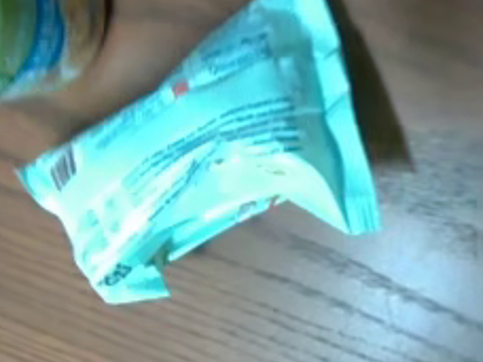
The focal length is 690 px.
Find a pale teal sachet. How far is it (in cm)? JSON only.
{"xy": [236, 142], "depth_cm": 19.8}
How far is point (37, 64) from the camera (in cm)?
21.6
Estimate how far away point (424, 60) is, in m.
0.223
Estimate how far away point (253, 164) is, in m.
0.201
